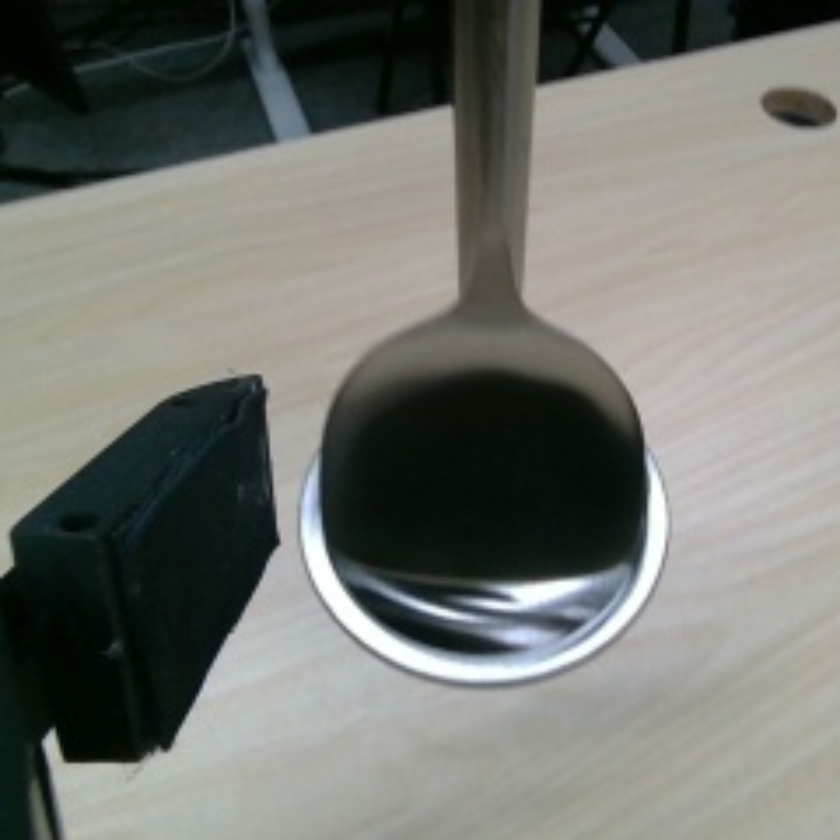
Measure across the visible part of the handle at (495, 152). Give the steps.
Real size ~ 1.7 cm
Edges: (456, 152), (526, 152)
Size in pixels = 526 - 456 = 70 px
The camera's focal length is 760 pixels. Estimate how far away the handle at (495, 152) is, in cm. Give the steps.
Depth = focal length * real size / size in pixels = 760 * 1.7 / 70 = 18.5 cm
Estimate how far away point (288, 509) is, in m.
0.31
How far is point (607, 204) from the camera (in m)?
0.43
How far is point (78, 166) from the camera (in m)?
1.51
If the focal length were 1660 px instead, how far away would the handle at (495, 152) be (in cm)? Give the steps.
Depth = focal length * real size / size in pixels = 1660 * 1.7 / 70 = 40.3 cm
